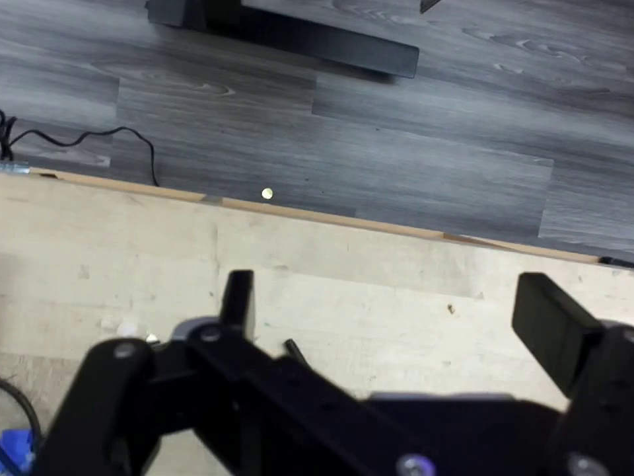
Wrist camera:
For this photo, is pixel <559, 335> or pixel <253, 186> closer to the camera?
pixel <559, 335>
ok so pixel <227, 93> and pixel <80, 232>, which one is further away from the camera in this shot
pixel <227, 93>
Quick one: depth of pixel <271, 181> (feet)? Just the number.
4
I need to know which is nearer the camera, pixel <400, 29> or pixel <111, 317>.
pixel <111, 317>
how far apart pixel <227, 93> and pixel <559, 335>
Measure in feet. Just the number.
4
